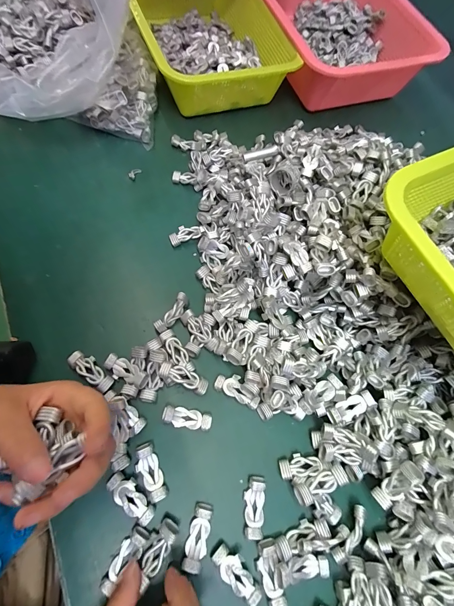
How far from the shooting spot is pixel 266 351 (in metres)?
0.290

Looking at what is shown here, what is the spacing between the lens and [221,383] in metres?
0.284

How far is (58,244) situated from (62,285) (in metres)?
0.049

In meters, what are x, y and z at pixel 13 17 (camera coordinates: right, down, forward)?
(-0.256, -0.340, 0.347)

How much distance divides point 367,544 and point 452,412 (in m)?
0.125

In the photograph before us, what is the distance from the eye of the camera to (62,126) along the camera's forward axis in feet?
1.247

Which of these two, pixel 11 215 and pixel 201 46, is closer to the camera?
pixel 11 215

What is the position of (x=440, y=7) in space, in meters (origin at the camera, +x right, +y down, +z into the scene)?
(0.585, -0.811, 0.825)

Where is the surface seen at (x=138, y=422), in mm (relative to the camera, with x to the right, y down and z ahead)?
(-76, 102, 263)

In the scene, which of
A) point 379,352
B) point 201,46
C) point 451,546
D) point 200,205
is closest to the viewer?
point 451,546

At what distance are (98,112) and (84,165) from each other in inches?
2.61

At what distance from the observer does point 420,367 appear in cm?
29.2

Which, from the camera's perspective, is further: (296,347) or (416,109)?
(416,109)

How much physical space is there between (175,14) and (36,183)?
14.55 inches

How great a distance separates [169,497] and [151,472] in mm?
24

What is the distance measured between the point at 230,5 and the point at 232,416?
0.601m

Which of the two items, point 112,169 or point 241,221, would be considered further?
point 112,169

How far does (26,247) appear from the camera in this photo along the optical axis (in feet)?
1.037

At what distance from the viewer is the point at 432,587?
227 mm

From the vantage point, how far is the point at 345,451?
269mm

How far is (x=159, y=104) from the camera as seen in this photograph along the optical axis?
415 mm

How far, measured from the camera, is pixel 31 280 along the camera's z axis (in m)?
0.305

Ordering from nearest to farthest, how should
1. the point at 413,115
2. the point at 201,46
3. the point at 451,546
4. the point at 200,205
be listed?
the point at 451,546 → the point at 200,205 → the point at 201,46 → the point at 413,115
